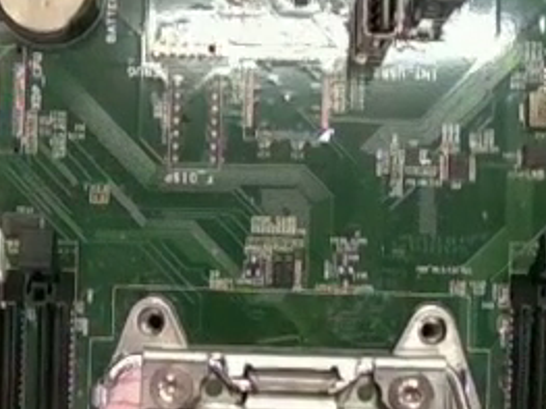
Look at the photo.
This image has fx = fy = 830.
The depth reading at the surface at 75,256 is one hundred sixty-five millimetres.
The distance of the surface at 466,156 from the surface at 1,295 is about ninety-five millimetres.
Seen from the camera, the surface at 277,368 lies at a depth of one hundred fifty-eight millimetres.
